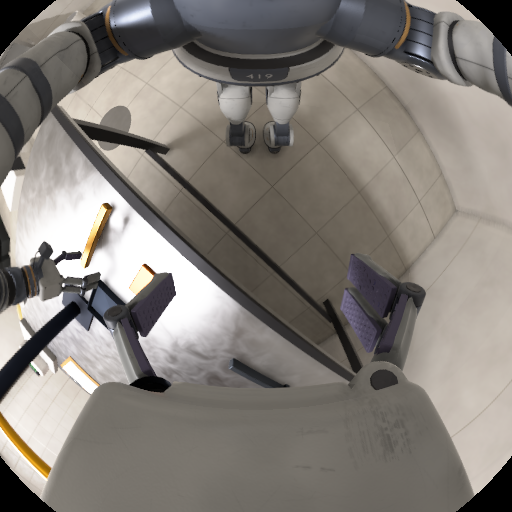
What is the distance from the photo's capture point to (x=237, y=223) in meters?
1.185

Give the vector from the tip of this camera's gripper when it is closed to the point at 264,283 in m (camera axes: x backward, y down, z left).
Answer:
(-1.195, 0.168, -0.055)

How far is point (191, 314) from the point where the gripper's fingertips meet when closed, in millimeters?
326

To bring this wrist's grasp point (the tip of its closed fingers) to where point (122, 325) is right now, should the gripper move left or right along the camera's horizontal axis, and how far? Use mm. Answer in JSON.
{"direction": "left", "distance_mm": 68}

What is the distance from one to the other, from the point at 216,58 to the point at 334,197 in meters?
1.085

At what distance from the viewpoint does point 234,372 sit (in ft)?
1.539

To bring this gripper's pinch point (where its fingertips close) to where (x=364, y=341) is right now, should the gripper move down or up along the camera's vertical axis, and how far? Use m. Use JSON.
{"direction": "down", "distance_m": 0.031}

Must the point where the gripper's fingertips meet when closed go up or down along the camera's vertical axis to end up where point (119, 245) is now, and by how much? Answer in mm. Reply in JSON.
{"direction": "up", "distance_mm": 42}

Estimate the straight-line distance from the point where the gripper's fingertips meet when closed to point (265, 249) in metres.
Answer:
1.113

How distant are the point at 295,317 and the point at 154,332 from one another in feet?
3.849

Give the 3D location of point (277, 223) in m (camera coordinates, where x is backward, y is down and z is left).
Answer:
(-1.179, -0.198, -0.131)

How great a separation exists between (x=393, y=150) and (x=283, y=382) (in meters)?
1.463

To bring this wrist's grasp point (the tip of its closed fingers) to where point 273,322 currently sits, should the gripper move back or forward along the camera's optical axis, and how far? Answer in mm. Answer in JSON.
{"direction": "forward", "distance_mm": 257}

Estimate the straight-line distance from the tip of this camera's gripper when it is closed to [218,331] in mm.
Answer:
335

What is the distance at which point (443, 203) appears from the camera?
1053 millimetres

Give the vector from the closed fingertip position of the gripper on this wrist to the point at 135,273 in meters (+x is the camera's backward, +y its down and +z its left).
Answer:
(-0.241, 0.019, 0.265)

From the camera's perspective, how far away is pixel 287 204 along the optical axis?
1.137 m

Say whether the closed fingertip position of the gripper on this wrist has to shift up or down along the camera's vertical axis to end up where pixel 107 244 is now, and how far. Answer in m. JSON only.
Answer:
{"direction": "up", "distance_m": 0.045}

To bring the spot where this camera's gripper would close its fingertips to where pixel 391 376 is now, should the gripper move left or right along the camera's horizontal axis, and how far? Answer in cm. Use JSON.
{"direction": "right", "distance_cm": 3.0}

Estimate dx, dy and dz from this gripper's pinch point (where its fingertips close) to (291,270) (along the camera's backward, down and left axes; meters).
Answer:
(-1.157, 0.077, -0.233)
